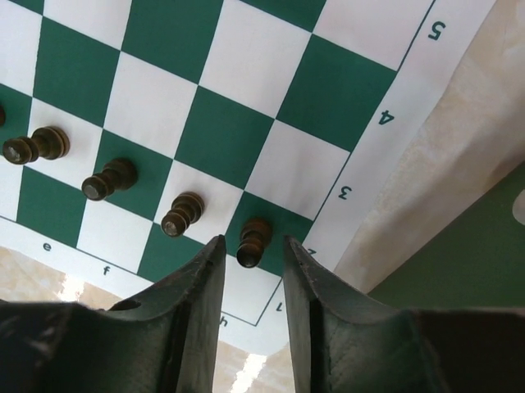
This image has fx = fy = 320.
Which side of the gripper jaws is the small dark pawn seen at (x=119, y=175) on in the image, right or left? Left.
In this photo, would you say the board seen at (x=277, y=110) is down or up from the small dark pawn? Up.
What horizontal direction, left or right, takes the small dark pawn to the board seen at (x=277, y=110) in this picture? Right.
Is a 0.014 metres forward movement of the gripper going to overshoot the small dark pawn with the fingertips? No.
